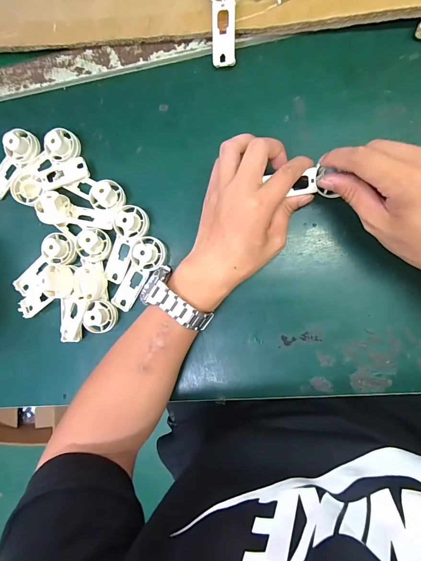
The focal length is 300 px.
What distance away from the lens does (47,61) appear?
377mm

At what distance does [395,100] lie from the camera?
1.025 ft

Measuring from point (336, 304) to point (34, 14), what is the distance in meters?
0.513

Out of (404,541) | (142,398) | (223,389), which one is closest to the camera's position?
(404,541)

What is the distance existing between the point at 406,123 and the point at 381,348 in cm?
23.7

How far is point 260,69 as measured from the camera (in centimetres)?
32.8

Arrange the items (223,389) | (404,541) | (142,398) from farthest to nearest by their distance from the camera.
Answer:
(223,389)
(142,398)
(404,541)

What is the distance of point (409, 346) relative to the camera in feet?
1.029

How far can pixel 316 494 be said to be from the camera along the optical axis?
255 millimetres

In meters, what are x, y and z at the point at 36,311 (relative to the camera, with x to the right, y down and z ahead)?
(-0.223, 0.040, 0.380)

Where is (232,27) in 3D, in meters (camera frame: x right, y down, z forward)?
(0.024, -0.268, 0.315)

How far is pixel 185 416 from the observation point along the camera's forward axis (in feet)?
1.741

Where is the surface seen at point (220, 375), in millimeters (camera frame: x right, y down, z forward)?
(12, 112, 349)

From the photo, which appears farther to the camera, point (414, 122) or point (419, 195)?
point (414, 122)

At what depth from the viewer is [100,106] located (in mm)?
364

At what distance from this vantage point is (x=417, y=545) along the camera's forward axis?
20.2 centimetres

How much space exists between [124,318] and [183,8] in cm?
36.3

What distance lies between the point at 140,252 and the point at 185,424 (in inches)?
13.71

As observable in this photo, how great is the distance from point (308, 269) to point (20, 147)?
37.2cm

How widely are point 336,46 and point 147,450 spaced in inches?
24.12

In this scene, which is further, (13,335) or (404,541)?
(13,335)

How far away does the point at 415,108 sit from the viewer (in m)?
0.308

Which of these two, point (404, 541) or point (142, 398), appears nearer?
point (404, 541)
